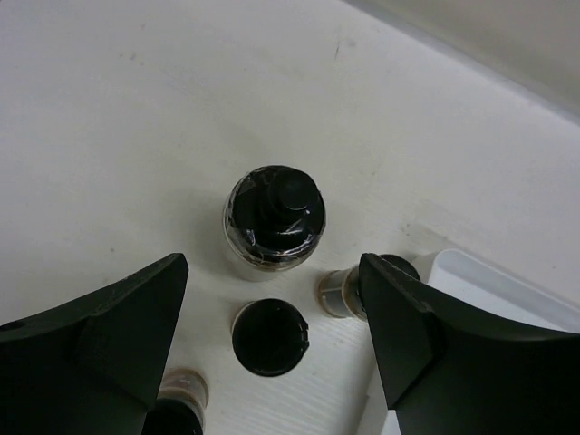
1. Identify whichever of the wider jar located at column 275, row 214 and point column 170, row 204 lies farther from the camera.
point column 170, row 204
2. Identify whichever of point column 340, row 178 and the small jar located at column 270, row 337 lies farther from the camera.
point column 340, row 178
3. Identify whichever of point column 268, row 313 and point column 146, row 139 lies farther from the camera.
point column 146, row 139
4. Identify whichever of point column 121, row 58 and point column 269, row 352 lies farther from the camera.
point column 121, row 58
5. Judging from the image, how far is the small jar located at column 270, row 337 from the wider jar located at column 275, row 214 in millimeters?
65
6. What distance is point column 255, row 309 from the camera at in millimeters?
190
